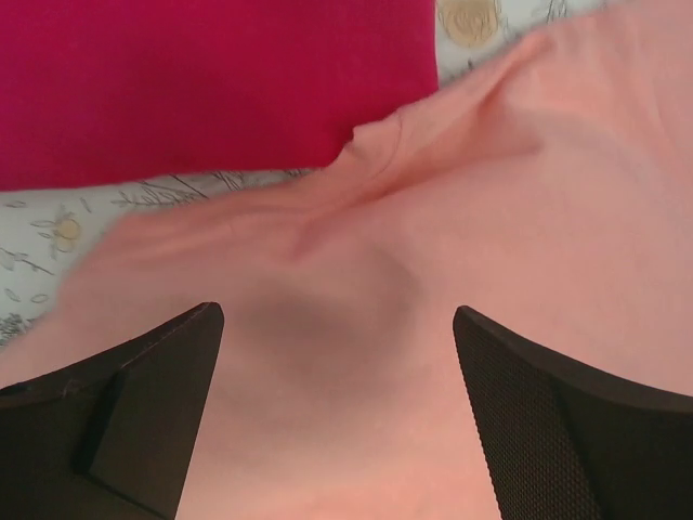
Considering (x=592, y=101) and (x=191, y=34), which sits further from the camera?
(x=592, y=101)

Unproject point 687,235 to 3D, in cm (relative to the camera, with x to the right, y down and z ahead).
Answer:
(19.4, -1.6, 23.3)

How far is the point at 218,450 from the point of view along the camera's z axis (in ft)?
0.74

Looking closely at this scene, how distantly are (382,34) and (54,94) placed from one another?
0.397ft

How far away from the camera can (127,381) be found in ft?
0.28

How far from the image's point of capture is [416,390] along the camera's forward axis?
233 millimetres

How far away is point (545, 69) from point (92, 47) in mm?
197

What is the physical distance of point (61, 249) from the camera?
0.20m

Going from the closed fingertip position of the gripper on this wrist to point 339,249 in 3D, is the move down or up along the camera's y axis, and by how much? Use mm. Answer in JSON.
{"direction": "up", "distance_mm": 25}

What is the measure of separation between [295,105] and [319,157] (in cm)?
2.7

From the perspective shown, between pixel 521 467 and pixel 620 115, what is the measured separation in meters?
0.20

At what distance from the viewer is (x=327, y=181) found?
205mm

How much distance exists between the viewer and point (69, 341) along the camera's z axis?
8.13 inches

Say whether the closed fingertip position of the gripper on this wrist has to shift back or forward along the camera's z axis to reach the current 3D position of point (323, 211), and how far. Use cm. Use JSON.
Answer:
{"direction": "forward", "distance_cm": 6.2}

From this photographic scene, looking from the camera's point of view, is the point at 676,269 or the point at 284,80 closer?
the point at 284,80

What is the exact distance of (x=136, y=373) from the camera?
9.1 centimetres

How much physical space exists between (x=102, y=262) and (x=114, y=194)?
3.3 cm

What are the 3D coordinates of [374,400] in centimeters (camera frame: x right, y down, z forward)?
(2.0, 7.4, 23.1)

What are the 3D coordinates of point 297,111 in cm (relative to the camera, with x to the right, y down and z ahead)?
(-1.6, -6.2, 17.1)

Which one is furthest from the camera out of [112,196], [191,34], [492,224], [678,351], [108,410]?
[678,351]

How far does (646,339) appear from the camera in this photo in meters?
0.24

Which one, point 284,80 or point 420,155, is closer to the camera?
point 284,80

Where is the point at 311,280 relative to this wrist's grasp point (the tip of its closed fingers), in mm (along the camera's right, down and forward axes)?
(-12, -10, 65)

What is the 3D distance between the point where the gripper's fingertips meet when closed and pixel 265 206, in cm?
7.7

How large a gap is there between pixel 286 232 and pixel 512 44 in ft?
0.46

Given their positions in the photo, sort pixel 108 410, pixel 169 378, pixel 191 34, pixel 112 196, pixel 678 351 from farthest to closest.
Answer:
pixel 678 351 → pixel 112 196 → pixel 191 34 → pixel 169 378 → pixel 108 410

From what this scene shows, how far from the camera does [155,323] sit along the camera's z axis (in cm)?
20.9
